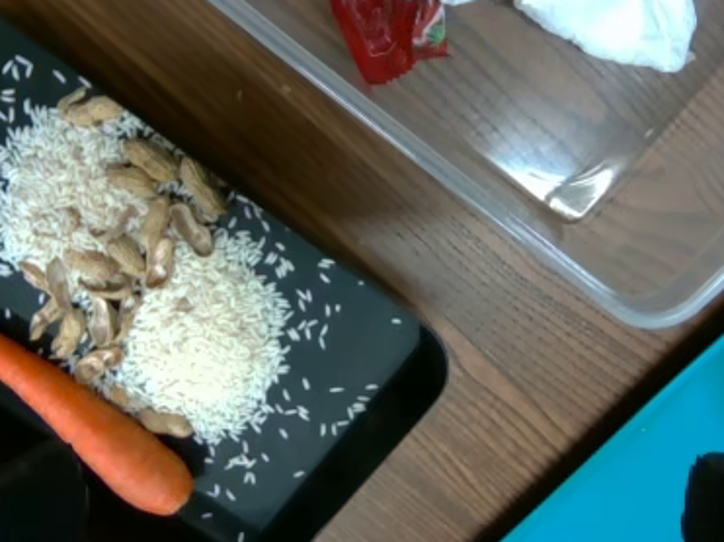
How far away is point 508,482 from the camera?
0.33 metres

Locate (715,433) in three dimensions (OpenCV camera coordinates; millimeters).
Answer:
(179, 82, 314)

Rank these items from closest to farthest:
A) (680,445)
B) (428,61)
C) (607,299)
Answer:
(607,299) < (428,61) < (680,445)

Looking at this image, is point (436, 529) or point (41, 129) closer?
point (41, 129)

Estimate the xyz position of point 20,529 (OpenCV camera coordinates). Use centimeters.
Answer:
(-4.3, 3.3, 8.2)

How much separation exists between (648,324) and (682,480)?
171mm

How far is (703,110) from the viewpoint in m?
0.27

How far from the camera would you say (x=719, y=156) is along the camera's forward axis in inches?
11.00

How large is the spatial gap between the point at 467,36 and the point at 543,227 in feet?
0.30

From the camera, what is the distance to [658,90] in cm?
27.2

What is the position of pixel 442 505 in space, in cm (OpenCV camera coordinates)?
(4.3, 12.4, 33.8)

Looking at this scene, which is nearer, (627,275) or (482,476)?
(627,275)

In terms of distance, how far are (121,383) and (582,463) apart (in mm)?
237

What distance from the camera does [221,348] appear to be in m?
0.30

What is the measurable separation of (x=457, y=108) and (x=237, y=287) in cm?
13.1

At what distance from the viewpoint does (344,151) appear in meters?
0.29

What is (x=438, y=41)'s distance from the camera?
0.845 feet

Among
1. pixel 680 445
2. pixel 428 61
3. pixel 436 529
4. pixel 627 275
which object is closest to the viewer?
pixel 428 61

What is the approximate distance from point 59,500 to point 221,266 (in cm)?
21.1

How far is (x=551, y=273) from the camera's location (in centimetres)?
29.9

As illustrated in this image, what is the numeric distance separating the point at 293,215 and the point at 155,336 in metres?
0.09

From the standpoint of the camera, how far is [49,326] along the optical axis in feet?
1.03

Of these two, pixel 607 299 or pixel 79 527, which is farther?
pixel 607 299
